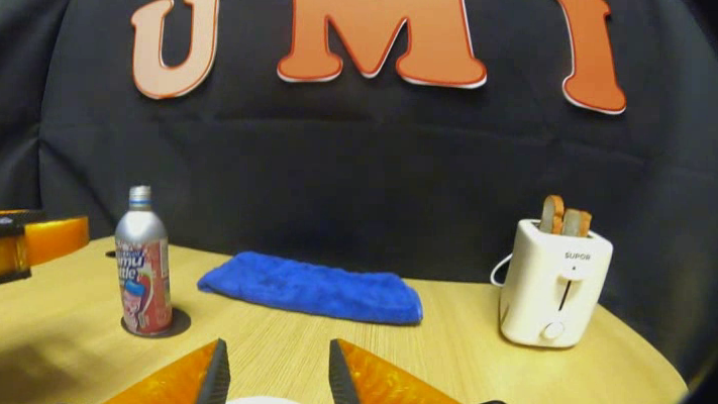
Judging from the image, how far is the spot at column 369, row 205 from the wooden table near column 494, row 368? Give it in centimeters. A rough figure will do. 38
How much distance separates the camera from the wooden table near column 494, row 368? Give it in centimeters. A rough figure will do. 32
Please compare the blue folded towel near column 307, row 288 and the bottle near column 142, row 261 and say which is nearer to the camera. bottle
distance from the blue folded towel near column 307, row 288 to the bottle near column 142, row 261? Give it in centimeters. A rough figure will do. 28
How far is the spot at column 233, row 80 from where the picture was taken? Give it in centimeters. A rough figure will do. 58
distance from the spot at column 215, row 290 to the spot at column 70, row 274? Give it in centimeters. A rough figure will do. 31
